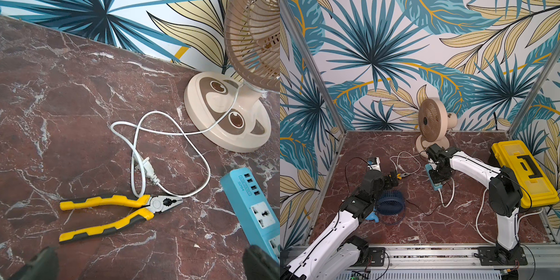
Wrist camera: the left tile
(1) What lateral offset separates the yellow-handled pliers located at 134,220 from the gripper's fingertips (centimetres)? Leave out the unit. Positive means right.
Solution: -2.2
(2) What is the projected distance from the fingertips to the loose plug located at 151,173 along the approach direction (centimetres)? Leave out the unit.
Solution: 19.5
(3) In this picture, how far from the camera is the yellow-handled pliers located at 134,220 (centimetres)? Leave out the unit.
Solution: 26.5
